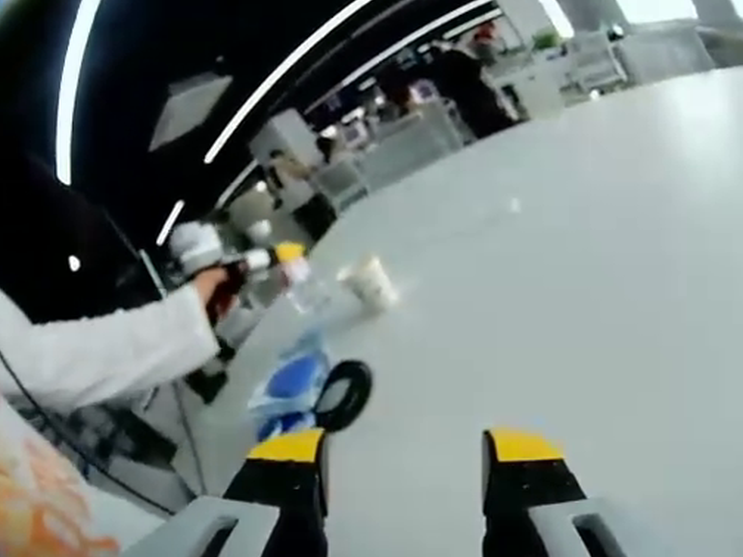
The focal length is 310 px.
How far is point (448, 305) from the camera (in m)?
0.41
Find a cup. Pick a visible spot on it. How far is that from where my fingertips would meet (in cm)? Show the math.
Where the fingertips would meet: at (424, 419), depth ≈ 12.8 cm
Cup: at (366, 279), depth ≈ 45.6 cm
Ahead = object depth - fingertip depth = 45.6 - 12.8 = 32.8 cm
Right of the fingertips ≈ -5.7 cm
Down from the fingertips ≈ -7.4 cm
Straight-line distance = sqrt(ahead^2 + right^2 + down^2) = sqrt(32.8^2 + (-5.7)^2 + (-7.4)^2) = 34.1 cm
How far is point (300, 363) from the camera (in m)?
0.47
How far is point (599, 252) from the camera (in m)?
0.31
